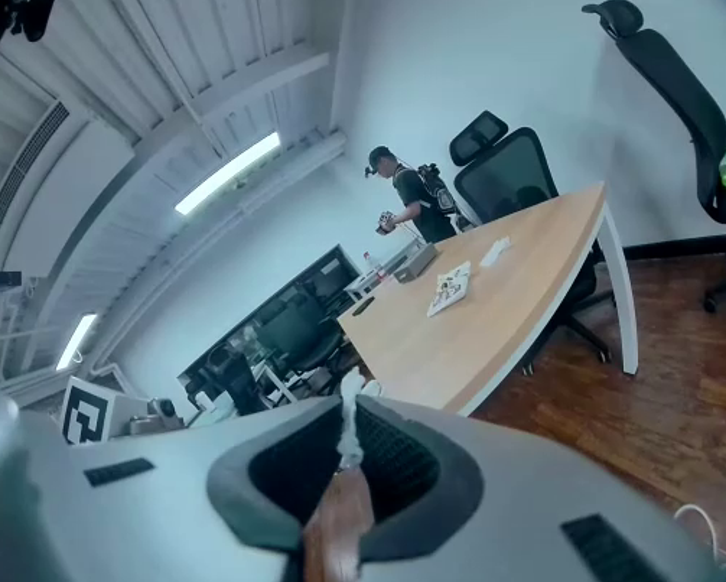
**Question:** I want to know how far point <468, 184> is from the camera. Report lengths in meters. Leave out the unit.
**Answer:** 1.136

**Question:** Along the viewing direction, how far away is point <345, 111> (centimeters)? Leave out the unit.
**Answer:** 222.7

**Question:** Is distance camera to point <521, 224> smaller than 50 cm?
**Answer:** no

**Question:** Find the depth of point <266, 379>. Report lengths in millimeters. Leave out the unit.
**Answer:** 2462

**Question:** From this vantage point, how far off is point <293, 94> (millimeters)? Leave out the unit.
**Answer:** 1930

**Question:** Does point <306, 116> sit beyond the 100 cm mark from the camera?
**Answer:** yes

